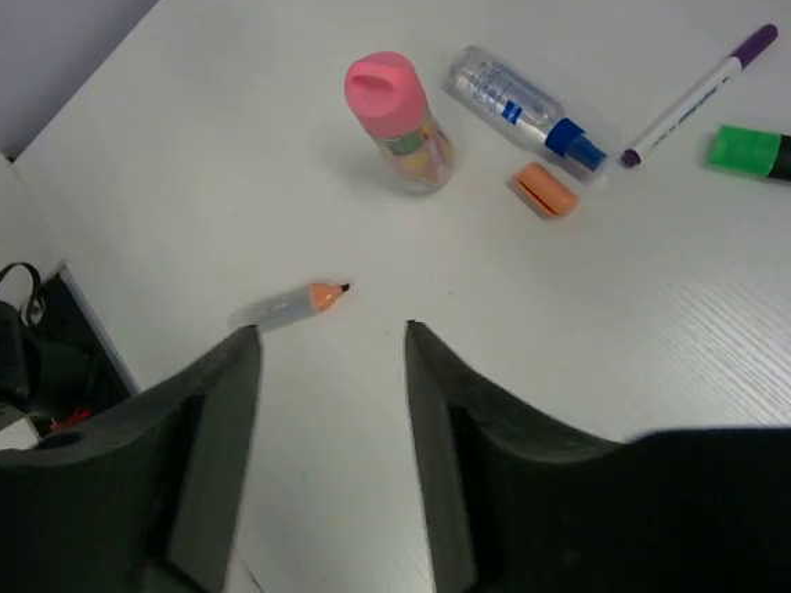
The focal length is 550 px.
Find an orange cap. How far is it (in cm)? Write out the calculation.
Position in the image: (549, 195)
Opposite edges: (521, 171), (568, 212)
Apparent size = √((568 − 521)² + (212 − 171)²) = 62 px
True size ≈ 4.1 cm
Distance = focal length × true size ÷ apparent size = 550 × 4.1 ÷ 62 = 36.4 cm
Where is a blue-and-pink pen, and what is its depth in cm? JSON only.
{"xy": [752, 47], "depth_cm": 34.2}
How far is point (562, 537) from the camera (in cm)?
4.8
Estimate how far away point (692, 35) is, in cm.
36.3
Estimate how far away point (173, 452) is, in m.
0.080
